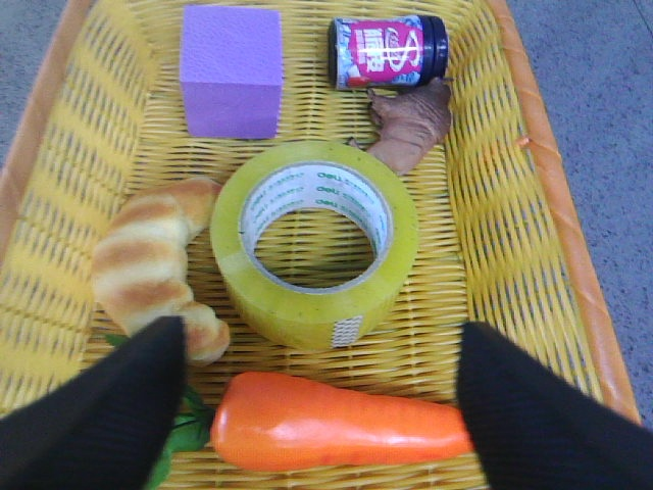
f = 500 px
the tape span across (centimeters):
10.7
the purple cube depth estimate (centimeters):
30.5
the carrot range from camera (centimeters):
23.0
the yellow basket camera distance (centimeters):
29.0
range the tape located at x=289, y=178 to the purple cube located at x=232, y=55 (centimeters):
8.4
